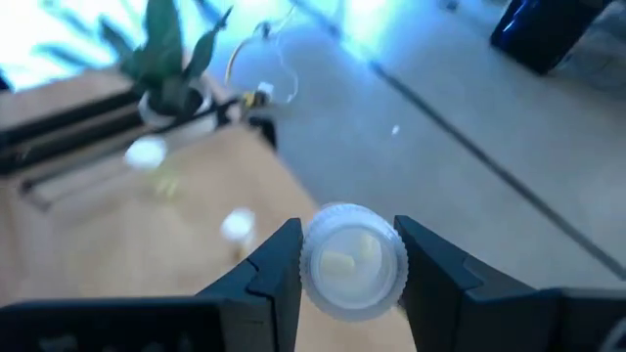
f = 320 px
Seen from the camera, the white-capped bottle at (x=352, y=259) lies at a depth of three inches.
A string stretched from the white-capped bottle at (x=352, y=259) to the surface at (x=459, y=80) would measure ninety inches.
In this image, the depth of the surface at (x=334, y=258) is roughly three inches.
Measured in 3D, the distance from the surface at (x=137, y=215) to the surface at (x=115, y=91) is fifteen inches.
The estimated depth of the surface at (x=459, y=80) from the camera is eighty-one inches.
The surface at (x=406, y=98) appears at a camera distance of seventy-five inches.
